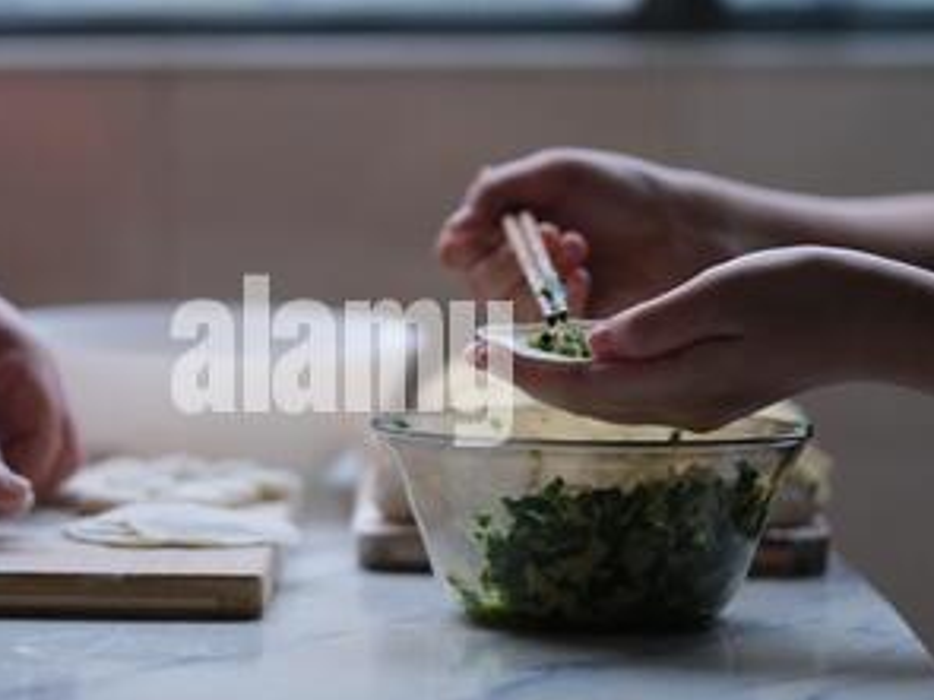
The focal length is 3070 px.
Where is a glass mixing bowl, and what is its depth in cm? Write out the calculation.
Location: (590, 514)
Edges: (413, 511), (764, 521)
Span in pixels = sqrt((764 - 413)^2 + (521 - 511)^2) = 351 px
Real span: about 17.1 cm
Distance = focal length * real span / span in pixels = 3070 * 17.1 / 351 = 149.6 cm
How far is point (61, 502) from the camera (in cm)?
178.7
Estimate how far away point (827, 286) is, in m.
1.450
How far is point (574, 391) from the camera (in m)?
1.437
